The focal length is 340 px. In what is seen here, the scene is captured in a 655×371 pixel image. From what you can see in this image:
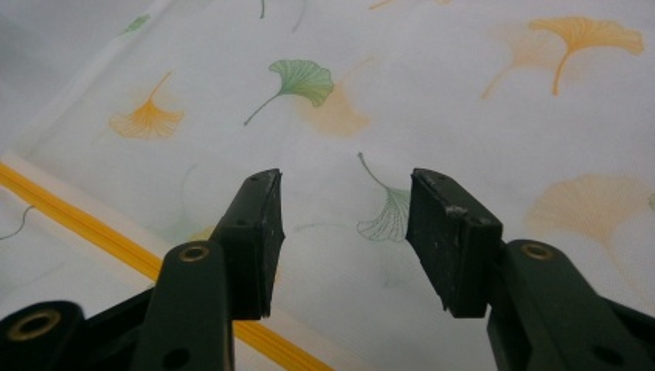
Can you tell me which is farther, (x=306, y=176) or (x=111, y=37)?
(x=111, y=37)

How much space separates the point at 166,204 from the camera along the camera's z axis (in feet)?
0.642

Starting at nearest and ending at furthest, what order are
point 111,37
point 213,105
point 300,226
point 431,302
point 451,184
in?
point 451,184 < point 431,302 < point 300,226 < point 213,105 < point 111,37

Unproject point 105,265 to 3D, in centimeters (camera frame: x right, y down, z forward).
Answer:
(-12.3, 4.5, 18.6)

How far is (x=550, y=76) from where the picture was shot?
0.184 m

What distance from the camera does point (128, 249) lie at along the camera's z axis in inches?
7.36

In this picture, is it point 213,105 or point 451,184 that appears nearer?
point 451,184

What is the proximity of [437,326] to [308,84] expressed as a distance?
15.7 centimetres

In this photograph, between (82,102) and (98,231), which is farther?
(82,102)

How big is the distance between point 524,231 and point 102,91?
0.293 m

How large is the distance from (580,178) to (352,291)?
0.120m

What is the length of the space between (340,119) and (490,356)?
13.8 cm

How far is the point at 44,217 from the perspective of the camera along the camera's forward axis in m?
0.210

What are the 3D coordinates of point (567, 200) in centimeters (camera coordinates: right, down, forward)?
(11.2, 0.7, 15.5)

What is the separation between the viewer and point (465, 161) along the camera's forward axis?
0.568 feet

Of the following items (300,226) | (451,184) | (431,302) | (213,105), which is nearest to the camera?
(451,184)

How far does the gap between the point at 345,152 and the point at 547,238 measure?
10.6 cm

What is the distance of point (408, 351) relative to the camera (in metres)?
0.141

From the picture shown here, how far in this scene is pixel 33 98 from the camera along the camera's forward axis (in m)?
0.266

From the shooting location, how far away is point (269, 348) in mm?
151

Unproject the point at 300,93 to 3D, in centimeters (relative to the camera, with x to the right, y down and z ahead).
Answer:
(-1.7, -5.8, 21.3)

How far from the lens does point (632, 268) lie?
138 millimetres

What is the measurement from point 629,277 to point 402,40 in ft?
0.561
